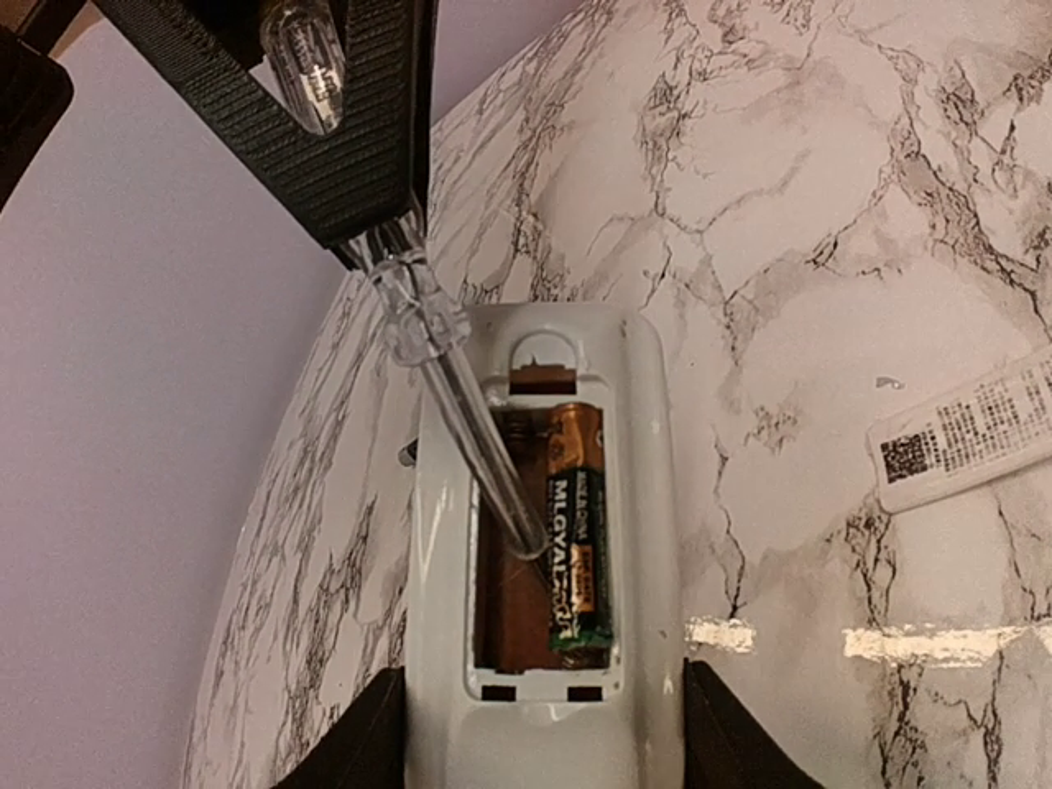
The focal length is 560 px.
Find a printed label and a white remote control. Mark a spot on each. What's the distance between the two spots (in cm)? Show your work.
Printed label: pixel (970, 434), depth ~ 10.0 cm
White remote control: pixel (650, 495), depth ~ 9.3 cm
Gap across the image ~ 8.0 cm
Depth gap = 10.0 - 9.3 = 0.7 cm
Distance = sqrt(gap across the image**2 + depth gap**2) = sqrt(8.0**2 + 0.7**2) = 8.0 cm
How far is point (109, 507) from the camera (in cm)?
46.4
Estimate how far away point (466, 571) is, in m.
0.087
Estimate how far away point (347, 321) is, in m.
0.540
